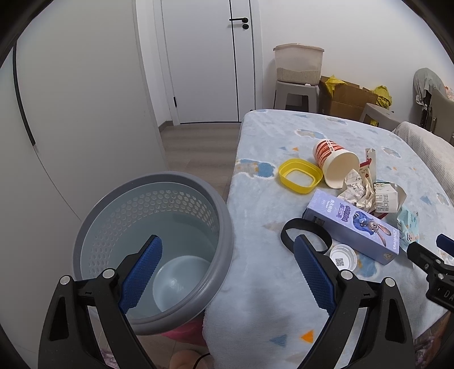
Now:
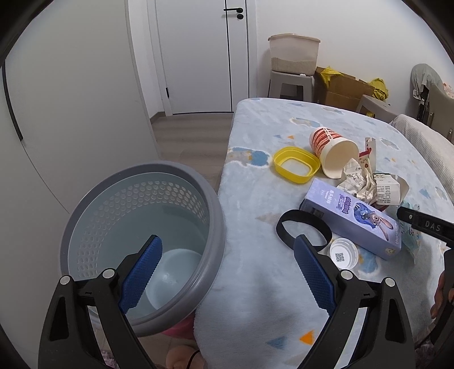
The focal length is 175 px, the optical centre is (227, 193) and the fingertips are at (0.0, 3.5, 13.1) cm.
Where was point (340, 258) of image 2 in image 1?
[340, 263]
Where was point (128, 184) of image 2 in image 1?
[140, 192]
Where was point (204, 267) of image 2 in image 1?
[214, 270]
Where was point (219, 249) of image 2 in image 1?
[228, 253]
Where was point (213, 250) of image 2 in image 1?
[223, 255]
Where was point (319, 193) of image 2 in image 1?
[320, 203]
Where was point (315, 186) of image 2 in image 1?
[317, 196]
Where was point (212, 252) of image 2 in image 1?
[221, 256]
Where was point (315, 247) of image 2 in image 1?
[316, 251]
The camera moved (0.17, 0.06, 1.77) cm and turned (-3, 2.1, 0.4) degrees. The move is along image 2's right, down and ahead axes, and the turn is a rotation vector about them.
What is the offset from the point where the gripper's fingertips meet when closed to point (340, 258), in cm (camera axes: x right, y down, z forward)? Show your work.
Match in image 1: (340, 263)
Lens distortion: large, but it mostly cancels out here
With the camera's turn undone = (340, 263) rotated by (3, -2.1, -0.4) degrees = (330, 250)
Shift in x = 330 - 340 = -10 px
Pixels from centre = 330 - 227 = 103 px
Depth = (focal length * move right - pixels from centre * move ahead) / shift = (175 * 0.17 - 103 * 1.77) / (-10) = (29.75 - 182.31) / (-10) = -152.56 / (-10) = 15.3 cm
Right of the camera ~ 12.4 cm
Down from the camera ~ 7.1 cm
From the fingertips = (right, down, depth) - fingertips = (12.4, 7.1, 15.3) - (0.0, 3.5, 13.1) = (12.4, 3.6, 2.2) cm
Between the fingers? no
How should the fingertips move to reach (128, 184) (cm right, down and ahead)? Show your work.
Match in image 1: (140, 192)
Lens distortion: too large to triangulate
Estimated depth ~ 28.5 cm
Right of the camera ~ -18.2 cm
Down from the camera ~ -1.8 cm
From the fingertips = (right, down, depth) - fingertips = (-18.2, -1.8, 28.5) - (0.0, 3.5, 13.1) = (-18.2, -5.3, 15.4) cm
Between the fingers? no
